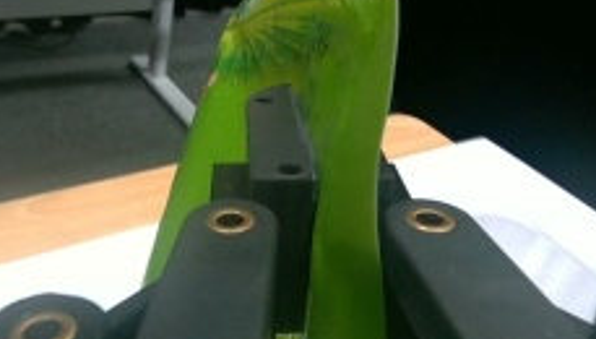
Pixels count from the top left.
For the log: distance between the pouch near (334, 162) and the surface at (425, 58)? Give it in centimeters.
Looks like 130.3 cm.
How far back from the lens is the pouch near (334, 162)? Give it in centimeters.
Estimated at 8.6 cm.
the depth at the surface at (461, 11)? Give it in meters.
The camera is 1.229 m from the surface at (461, 11).
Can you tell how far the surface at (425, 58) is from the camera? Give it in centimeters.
Roughly 133.0 cm from the viewpoint.
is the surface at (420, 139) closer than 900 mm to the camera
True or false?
True
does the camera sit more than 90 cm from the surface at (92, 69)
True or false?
True
